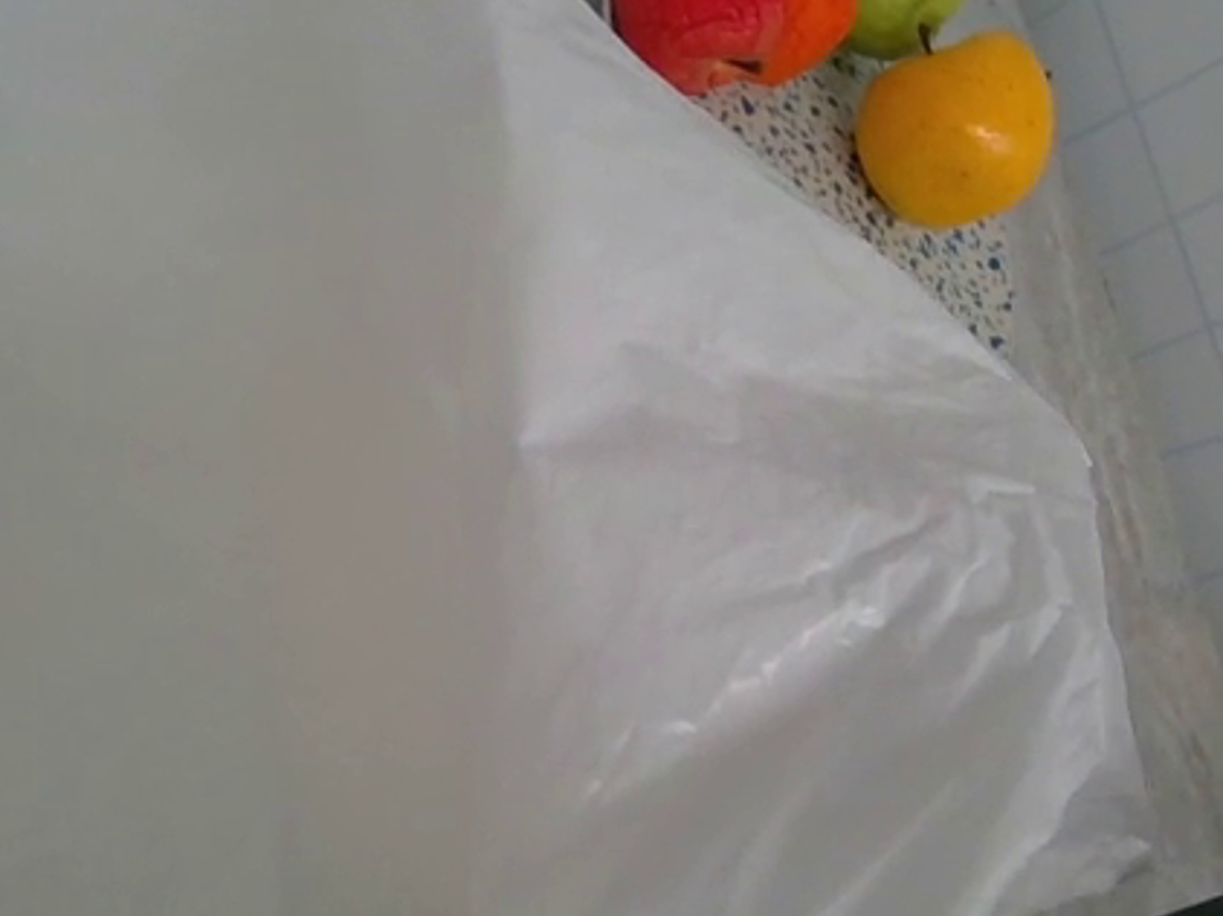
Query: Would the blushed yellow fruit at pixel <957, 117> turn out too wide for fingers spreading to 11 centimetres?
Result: No
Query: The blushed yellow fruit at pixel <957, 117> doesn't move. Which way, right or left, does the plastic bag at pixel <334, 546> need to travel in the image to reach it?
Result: right
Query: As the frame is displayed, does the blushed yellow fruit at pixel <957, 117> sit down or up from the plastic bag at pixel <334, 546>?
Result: up
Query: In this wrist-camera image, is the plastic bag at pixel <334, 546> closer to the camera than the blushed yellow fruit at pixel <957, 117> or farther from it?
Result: closer
